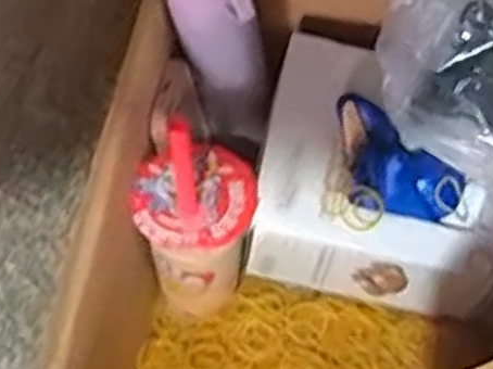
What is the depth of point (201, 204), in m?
0.56
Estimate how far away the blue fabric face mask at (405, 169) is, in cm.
61.8
